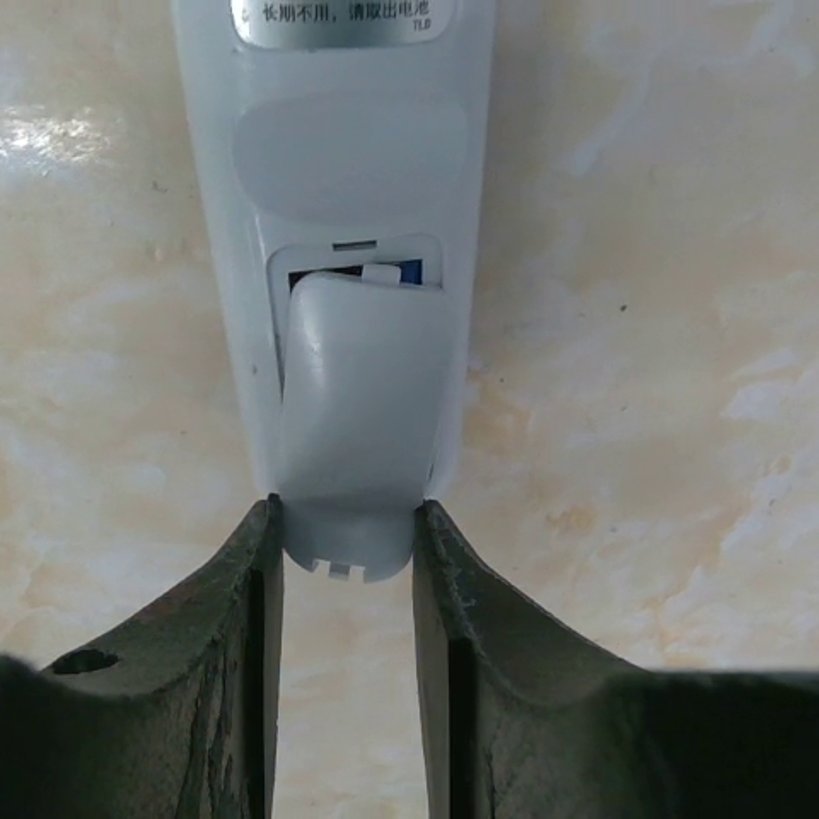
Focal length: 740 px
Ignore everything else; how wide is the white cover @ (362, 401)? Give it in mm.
27
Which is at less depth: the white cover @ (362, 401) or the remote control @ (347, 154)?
remote control
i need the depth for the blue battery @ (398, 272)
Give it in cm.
11.7
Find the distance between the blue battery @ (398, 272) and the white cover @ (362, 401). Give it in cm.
2.3
